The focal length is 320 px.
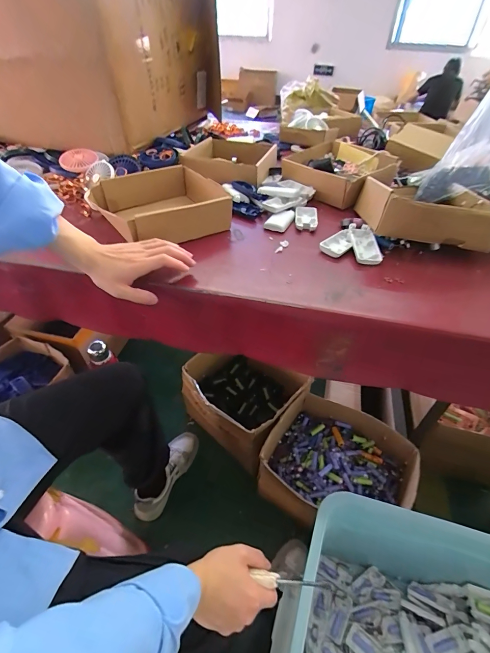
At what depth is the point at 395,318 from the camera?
46.8cm

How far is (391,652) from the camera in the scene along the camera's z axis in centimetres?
69.4

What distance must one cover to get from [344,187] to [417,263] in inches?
10.17

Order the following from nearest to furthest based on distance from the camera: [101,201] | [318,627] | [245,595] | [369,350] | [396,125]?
[245,595]
[369,350]
[101,201]
[318,627]
[396,125]

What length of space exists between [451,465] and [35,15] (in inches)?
59.68

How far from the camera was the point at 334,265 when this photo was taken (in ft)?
1.858

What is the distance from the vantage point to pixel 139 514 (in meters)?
0.904

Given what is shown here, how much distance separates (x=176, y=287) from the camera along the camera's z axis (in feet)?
1.654

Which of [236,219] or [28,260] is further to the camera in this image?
[236,219]

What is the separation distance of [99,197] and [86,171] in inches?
6.19

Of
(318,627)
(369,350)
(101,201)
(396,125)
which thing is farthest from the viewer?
(396,125)

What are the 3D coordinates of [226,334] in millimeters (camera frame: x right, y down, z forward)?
(-31, 14, 531)

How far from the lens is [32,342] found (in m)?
1.073

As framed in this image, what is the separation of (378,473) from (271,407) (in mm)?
363

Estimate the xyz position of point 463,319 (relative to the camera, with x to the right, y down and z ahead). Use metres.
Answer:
(0.317, -0.011, 0.462)

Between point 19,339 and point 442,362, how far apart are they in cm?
122.8

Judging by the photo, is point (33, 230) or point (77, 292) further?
point (77, 292)

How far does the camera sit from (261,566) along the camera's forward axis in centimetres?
43.9

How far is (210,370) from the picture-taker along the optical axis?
1.154 m

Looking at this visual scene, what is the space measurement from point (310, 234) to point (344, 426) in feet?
1.967

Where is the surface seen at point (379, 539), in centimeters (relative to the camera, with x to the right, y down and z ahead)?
(30.0, 47.5, 70.9)

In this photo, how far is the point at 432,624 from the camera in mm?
702

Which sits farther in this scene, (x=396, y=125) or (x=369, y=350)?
(x=396, y=125)
